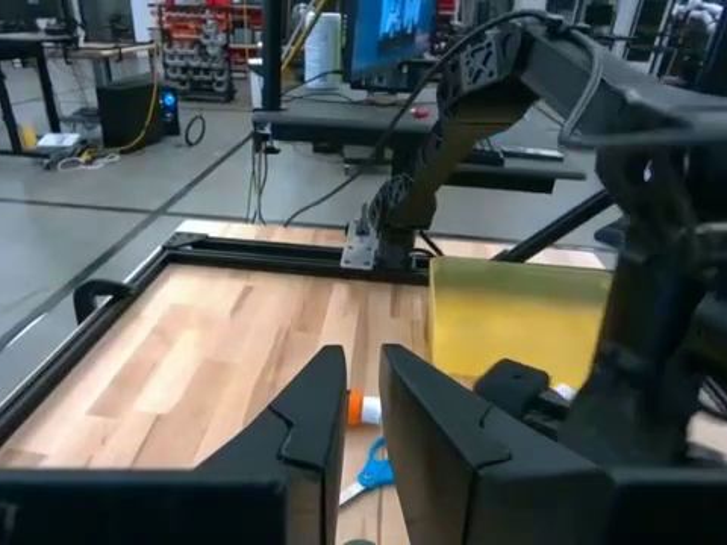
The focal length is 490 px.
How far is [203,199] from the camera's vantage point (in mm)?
3390

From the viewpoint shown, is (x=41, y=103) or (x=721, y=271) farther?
(x=41, y=103)

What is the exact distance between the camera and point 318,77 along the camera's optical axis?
4.595 feet

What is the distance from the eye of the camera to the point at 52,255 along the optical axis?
2.541 meters

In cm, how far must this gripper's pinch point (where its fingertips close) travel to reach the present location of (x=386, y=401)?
1.3

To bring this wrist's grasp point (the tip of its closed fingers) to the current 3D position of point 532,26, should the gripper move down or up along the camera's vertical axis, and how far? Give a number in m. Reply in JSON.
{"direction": "up", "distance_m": 0.206}

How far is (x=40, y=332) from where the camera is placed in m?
1.964

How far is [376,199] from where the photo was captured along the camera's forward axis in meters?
0.739

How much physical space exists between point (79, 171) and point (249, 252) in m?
3.660

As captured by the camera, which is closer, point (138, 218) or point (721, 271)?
point (721, 271)

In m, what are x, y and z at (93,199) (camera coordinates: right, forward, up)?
(-1.884, 3.255, 0.512)

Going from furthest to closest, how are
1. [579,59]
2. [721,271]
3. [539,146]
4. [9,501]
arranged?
[539,146] > [579,59] > [721,271] > [9,501]

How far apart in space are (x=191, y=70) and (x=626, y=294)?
19.676ft

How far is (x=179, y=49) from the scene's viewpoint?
17.276ft

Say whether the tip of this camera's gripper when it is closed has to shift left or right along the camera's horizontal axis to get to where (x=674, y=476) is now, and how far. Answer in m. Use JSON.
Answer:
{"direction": "right", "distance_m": 0.022}

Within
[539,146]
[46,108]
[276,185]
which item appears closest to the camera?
[539,146]

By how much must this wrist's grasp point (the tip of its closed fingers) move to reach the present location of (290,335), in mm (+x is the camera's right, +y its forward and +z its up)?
(-96, 521, -61)

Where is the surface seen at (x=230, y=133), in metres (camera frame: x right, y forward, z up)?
(-1.368, 4.950, 1.424)

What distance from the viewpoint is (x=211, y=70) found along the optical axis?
548.6cm

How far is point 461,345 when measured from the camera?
24.70 inches

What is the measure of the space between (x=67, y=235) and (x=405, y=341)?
9.174 feet

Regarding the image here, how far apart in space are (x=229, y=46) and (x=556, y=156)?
17.126ft

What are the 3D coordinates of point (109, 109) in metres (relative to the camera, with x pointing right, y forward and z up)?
(-2.196, 4.057, 1.410)

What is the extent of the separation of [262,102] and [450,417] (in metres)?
1.244

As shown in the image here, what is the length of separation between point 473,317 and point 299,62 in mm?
1028

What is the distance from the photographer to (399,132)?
1.112m

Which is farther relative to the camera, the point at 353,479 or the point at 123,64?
the point at 123,64
